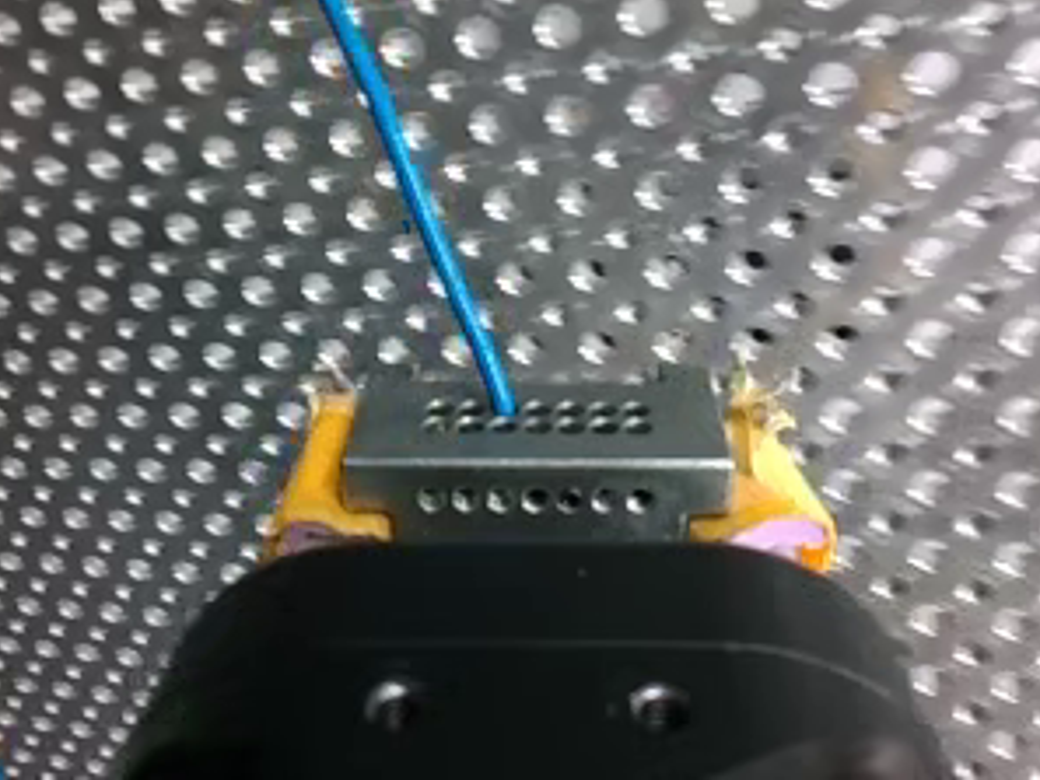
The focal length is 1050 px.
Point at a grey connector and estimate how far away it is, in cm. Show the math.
Location: (537, 435)
Edges: (344, 452), (730, 452)
Size in the image = 730 − 344 = 386 px
Actual size ≈ 4.4 cm
Distance = focal length × actual size ÷ size in the image = 1050 × 4.4 ÷ 386 = 12.0 cm
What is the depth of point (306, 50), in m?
0.261
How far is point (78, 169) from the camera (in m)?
0.299
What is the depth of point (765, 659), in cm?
7.6
